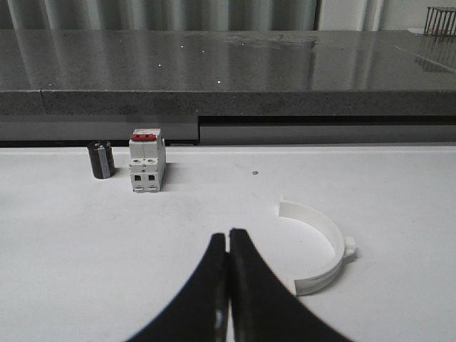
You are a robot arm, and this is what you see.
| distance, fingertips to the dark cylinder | 15.8 inches |
